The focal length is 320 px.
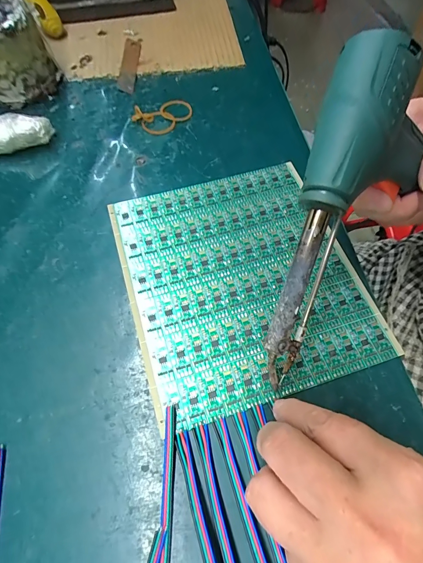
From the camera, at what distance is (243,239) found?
10.12 inches

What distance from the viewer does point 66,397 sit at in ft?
0.656

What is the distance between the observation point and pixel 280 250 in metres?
0.249

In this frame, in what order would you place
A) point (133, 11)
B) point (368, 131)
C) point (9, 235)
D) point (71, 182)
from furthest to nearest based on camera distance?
point (133, 11)
point (71, 182)
point (9, 235)
point (368, 131)

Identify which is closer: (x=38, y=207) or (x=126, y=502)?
(x=126, y=502)

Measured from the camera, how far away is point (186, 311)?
0.225 meters

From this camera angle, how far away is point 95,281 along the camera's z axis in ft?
0.811

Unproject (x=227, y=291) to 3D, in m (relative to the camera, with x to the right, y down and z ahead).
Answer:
(0.013, 0.010, 0.232)

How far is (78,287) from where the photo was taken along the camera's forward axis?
24.4 centimetres

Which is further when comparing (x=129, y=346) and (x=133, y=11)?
(x=133, y=11)

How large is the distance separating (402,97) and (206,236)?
0.149 metres

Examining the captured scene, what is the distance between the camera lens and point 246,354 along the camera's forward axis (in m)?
0.205

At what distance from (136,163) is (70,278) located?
0.128m

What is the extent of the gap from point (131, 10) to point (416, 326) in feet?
1.581

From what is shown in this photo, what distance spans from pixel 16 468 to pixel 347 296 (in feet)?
0.774

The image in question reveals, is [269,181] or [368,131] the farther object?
[269,181]

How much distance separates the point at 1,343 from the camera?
22.2 cm

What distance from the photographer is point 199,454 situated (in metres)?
0.175

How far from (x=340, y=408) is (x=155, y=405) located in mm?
115

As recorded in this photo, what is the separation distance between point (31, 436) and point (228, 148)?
0.282 m

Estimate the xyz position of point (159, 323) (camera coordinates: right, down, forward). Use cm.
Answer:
(-3.5, 3.2, 22.2)

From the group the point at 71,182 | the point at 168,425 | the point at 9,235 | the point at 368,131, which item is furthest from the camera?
the point at 71,182

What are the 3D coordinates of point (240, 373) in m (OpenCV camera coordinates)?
(0.019, 0.061, 0.198)
